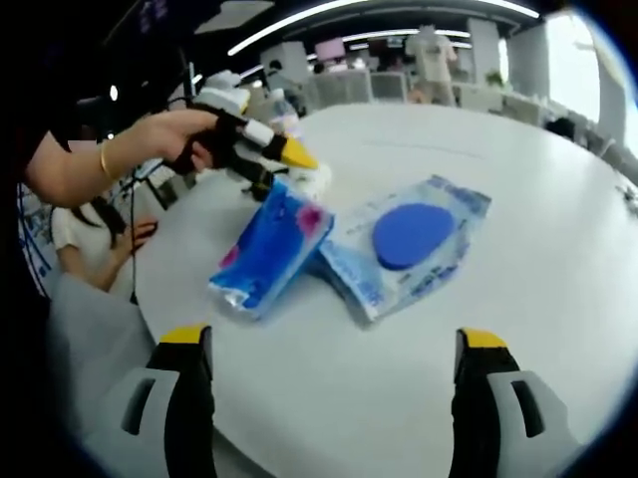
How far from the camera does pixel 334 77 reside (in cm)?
121.2

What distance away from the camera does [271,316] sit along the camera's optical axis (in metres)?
0.192

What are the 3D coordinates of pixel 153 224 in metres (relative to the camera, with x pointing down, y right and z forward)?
(-0.034, -0.453, 0.405)

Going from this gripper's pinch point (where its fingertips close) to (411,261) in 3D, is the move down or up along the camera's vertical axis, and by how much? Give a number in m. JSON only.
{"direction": "up", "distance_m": 0.032}

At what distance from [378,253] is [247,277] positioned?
0.443ft

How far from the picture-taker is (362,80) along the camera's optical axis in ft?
3.973

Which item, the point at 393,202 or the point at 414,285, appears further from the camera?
the point at 393,202

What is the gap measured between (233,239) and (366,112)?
74.5 centimetres

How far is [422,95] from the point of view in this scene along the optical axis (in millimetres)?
1770

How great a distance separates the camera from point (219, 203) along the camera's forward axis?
401mm

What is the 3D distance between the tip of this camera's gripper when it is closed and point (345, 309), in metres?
0.057

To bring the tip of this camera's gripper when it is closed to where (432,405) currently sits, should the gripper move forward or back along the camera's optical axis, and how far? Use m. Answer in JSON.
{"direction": "back", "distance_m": 0.023}

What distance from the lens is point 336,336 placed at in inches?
6.55

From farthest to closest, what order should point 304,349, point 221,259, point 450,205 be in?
point 221,259 → point 450,205 → point 304,349

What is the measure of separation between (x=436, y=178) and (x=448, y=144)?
216 mm

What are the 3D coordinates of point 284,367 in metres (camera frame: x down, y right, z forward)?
(0.110, -0.037, 0.152)

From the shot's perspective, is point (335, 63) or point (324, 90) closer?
point (324, 90)

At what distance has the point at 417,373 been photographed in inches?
5.01

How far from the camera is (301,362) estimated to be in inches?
6.04

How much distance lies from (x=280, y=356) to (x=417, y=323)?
0.397 ft

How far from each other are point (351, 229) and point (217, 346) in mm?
200

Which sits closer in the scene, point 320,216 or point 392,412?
point 392,412

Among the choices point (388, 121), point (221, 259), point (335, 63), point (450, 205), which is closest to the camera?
point (450, 205)

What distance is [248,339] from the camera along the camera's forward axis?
0.582ft

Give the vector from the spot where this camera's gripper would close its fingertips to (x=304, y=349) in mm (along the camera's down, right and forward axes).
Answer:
(40, -32, 35)

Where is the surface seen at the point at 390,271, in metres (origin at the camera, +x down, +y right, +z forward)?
(0.032, 0.059, 0.197)

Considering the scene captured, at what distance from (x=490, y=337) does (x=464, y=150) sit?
432mm
